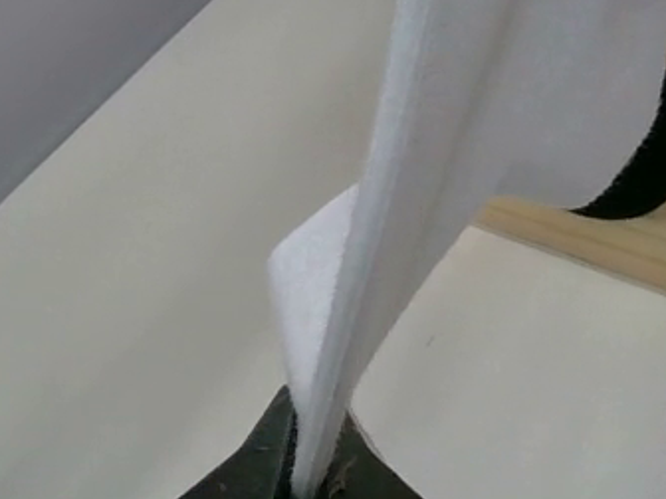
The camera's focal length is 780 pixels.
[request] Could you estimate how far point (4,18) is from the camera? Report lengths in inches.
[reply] ~23.9 in
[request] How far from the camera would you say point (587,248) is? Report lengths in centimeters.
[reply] ~37.8 cm
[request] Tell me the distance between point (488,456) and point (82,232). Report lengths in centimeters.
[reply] ~31.7 cm
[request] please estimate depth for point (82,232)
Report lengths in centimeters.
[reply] ~52.2 cm
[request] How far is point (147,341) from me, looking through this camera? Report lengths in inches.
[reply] ~17.4 in
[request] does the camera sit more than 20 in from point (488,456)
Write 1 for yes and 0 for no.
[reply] 0
